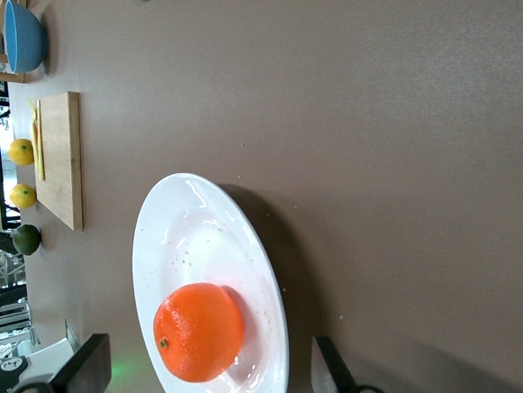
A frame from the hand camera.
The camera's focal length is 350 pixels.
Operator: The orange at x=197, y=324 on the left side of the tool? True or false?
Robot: True
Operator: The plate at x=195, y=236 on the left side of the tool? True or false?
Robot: True
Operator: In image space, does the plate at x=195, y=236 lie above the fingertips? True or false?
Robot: True.
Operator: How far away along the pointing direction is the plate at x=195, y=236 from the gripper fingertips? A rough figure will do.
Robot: It's 16 centimeters.
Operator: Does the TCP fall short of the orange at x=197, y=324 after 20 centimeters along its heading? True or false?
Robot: False
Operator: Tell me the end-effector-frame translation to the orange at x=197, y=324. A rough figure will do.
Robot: Move 2 centimeters to the left, 3 centimeters down and 9 centimeters forward.
